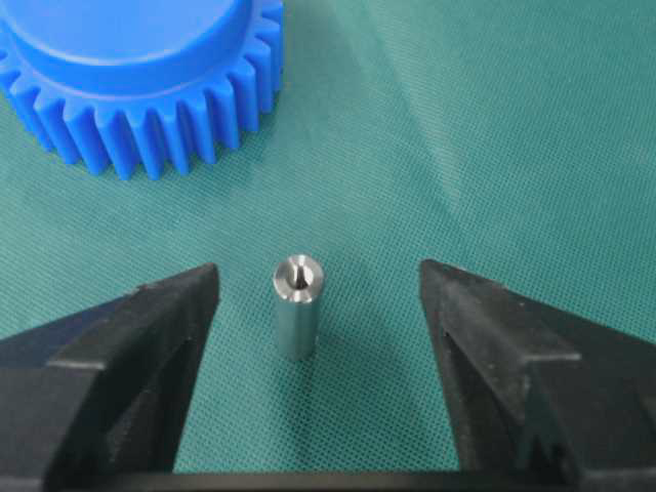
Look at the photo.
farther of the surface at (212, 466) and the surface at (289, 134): the surface at (289, 134)
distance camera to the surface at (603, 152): 21.1 centimetres
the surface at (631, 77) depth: 22.5 centimetres
